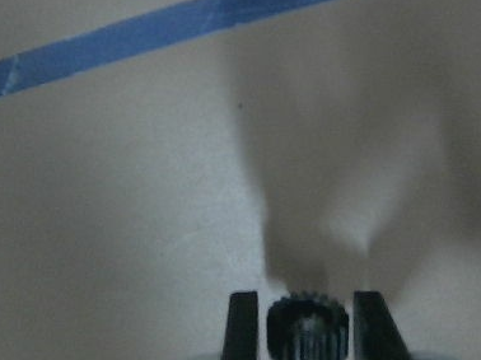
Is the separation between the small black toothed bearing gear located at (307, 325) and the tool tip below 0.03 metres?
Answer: Yep
